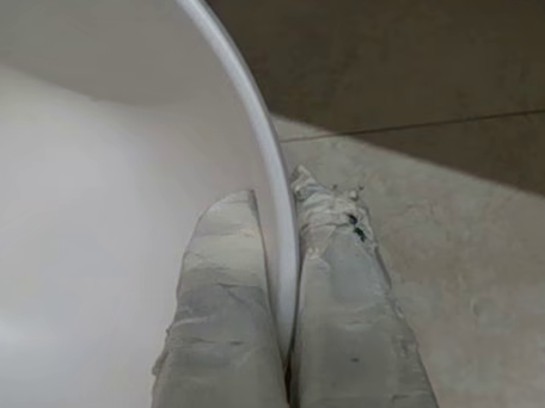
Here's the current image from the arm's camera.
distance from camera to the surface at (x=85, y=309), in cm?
16.7 cm
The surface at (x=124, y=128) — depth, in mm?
159 mm
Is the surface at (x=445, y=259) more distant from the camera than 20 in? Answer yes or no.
yes
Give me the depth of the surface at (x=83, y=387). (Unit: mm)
162 mm
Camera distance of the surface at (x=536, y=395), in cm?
81.7 cm
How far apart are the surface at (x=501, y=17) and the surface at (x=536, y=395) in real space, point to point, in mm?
389 mm
